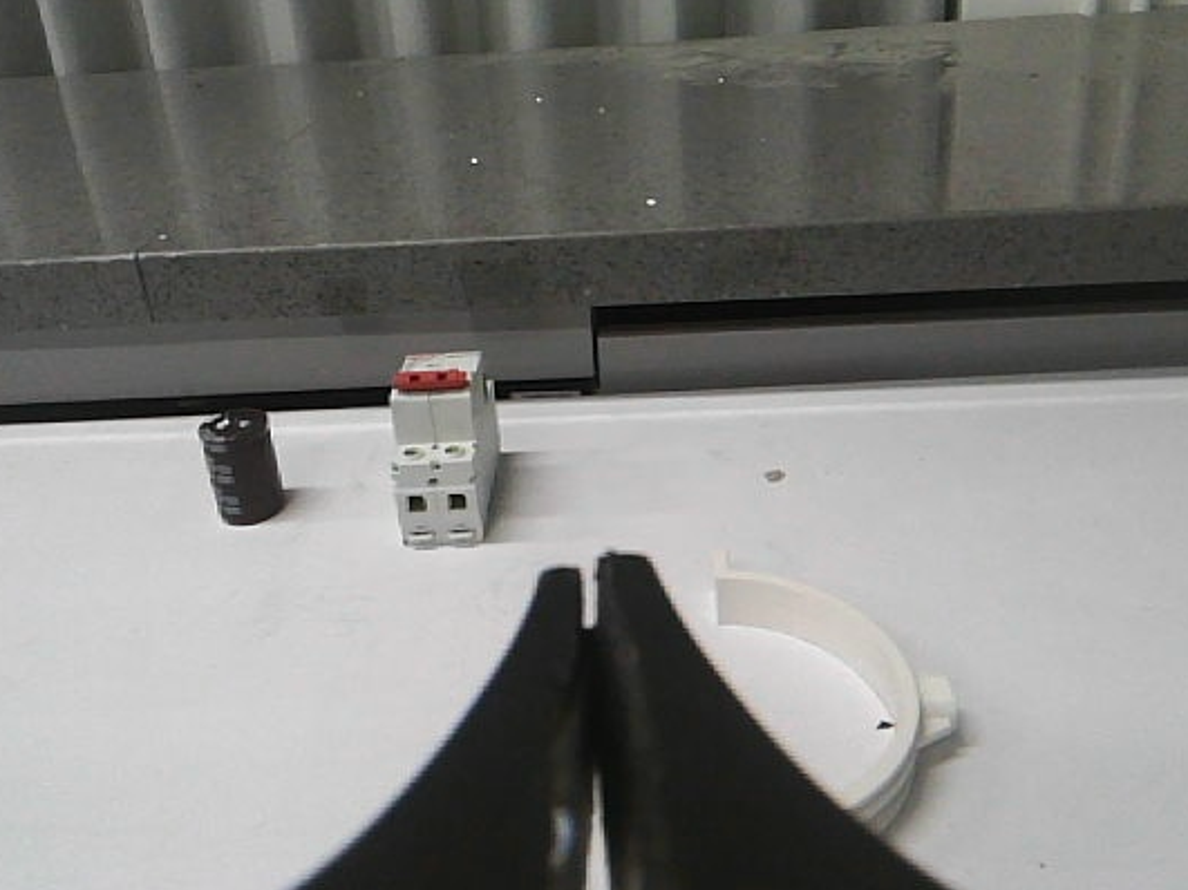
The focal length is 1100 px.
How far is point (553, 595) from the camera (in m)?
0.104
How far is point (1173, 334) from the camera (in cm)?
57.6
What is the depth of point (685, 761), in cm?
7.6
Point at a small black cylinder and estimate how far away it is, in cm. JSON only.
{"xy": [238, 443], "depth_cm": 48.7}
